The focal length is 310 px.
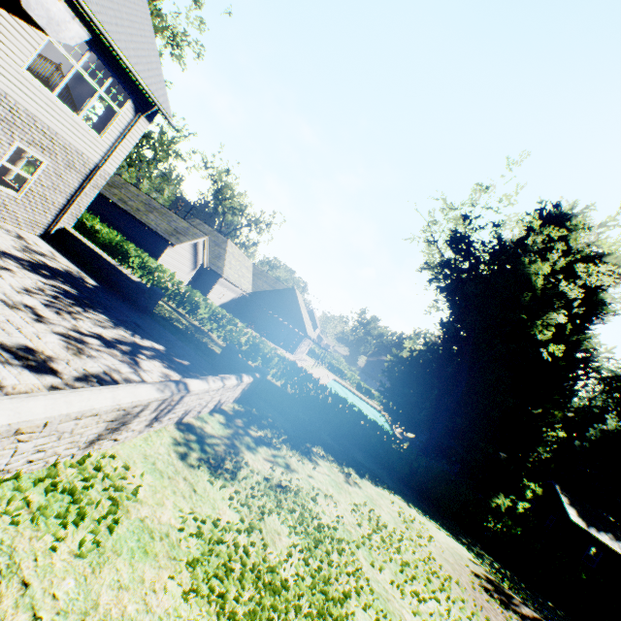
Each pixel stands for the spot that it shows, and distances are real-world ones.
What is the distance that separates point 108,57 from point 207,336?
1322 centimetres

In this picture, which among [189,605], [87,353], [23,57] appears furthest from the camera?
[23,57]

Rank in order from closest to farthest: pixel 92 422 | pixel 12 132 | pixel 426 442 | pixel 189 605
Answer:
pixel 189 605, pixel 92 422, pixel 12 132, pixel 426 442

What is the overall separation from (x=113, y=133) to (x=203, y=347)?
905 centimetres

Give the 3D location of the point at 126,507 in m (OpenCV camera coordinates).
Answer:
(-2.16, 2.32, 3.64)

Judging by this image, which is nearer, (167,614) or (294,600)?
(167,614)

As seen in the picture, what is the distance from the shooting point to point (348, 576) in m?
5.22

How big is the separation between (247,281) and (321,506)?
130 feet

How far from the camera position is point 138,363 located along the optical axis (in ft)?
23.9

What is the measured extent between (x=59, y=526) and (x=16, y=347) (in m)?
3.39

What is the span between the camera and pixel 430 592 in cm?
629

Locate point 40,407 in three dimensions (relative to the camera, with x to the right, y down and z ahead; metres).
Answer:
(-2.60, 0.93, 2.99)

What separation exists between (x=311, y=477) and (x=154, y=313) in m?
8.77

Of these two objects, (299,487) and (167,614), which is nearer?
(167,614)

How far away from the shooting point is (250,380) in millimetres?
9078

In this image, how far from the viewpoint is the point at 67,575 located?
2658 mm

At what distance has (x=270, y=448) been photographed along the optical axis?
306 inches

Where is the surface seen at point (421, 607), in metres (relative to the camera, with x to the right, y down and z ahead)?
(2.06, 5.51, 5.75)

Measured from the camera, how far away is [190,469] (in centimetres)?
509

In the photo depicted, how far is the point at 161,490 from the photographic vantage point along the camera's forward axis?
4238 mm

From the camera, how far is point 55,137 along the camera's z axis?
1040cm

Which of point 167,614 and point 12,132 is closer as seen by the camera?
point 167,614

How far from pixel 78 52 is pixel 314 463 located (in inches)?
771
